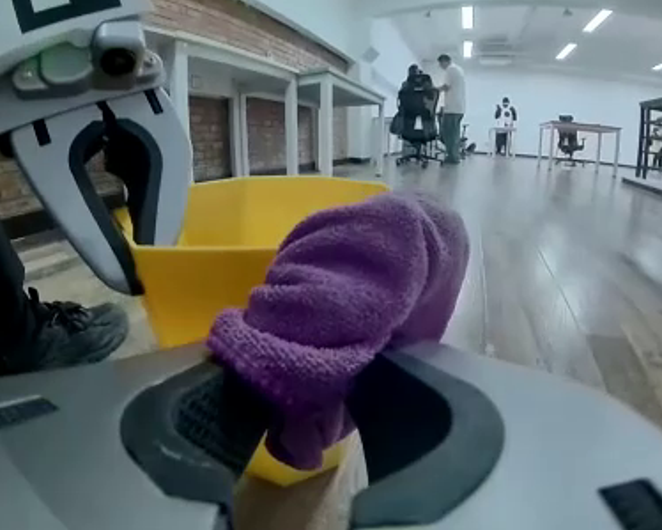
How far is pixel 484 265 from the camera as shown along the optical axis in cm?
72.6

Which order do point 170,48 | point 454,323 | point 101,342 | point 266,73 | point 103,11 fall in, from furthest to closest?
point 266,73, point 170,48, point 454,323, point 101,342, point 103,11

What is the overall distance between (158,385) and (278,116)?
235.8 cm

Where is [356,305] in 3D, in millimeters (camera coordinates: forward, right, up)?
(78, 7, -12)

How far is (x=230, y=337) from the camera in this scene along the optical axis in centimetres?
7.8

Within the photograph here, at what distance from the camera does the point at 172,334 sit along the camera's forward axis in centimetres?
13.5

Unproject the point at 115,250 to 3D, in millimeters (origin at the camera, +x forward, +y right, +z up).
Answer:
(107, -102, 2)

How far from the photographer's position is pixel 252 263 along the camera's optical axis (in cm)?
12.2

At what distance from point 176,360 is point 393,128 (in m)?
3.637

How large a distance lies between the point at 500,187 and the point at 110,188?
8.596ft

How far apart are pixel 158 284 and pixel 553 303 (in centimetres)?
71.9

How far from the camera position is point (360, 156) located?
334.6cm

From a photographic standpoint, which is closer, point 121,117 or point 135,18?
point 135,18

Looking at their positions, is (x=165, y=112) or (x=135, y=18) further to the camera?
(x=165, y=112)

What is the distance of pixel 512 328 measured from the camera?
0.480 m

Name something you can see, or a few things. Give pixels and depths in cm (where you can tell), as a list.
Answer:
- cloth (344, 291): 8.0 cm
- bin (257, 211)

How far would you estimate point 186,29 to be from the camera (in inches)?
42.49

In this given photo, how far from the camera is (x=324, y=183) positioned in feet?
0.836
